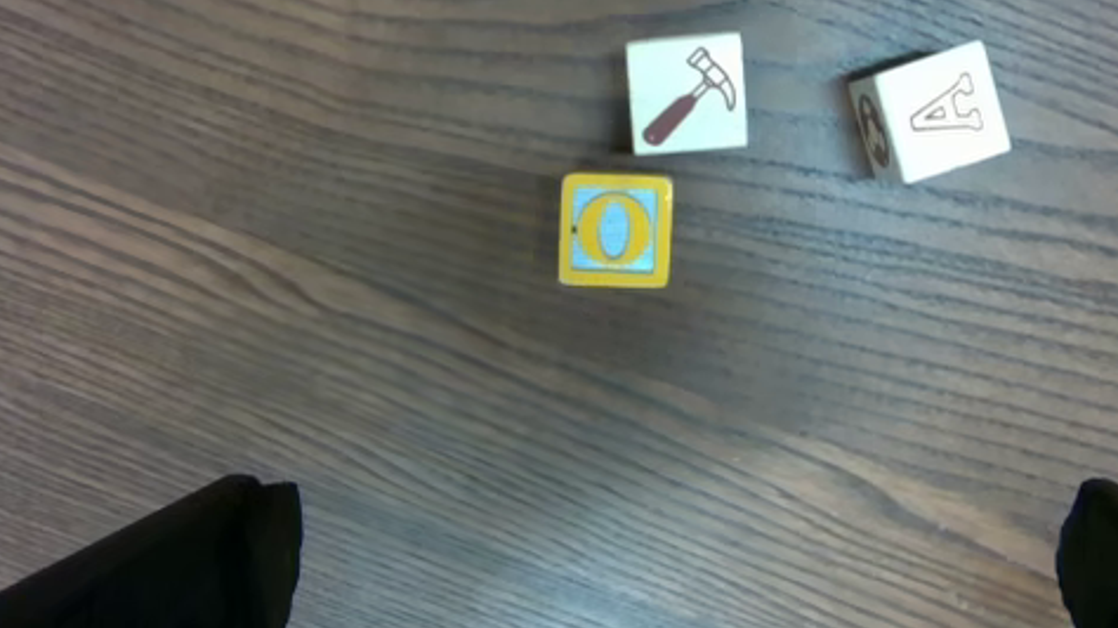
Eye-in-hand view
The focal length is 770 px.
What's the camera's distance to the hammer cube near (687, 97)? Measured from the camera, the hammer cube near (687, 97) is 20.0 centimeters away.
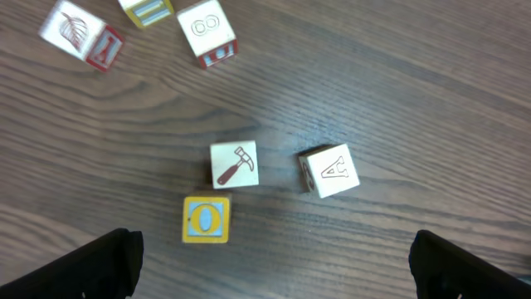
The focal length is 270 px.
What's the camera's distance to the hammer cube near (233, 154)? Measured from the camera, the hammer cube near (233, 154) is 17.9 centimeters away.
